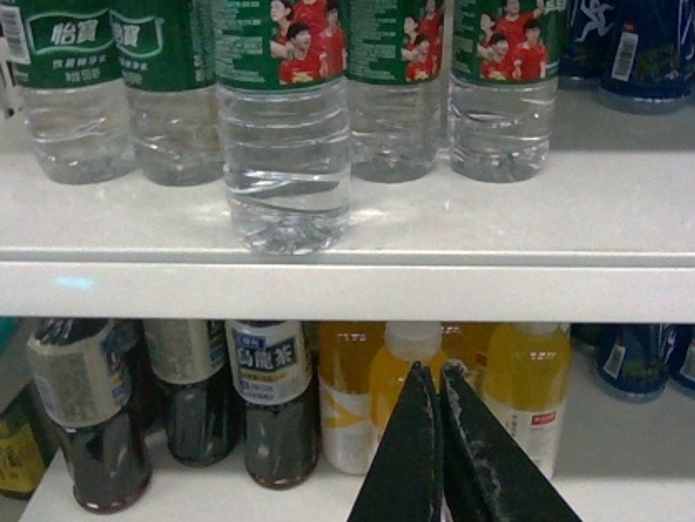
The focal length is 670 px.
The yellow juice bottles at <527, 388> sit 50cm from the camera.
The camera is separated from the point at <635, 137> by 47cm.
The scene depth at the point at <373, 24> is 35cm.
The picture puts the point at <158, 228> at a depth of 36cm.
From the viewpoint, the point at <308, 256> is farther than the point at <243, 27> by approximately 6cm.
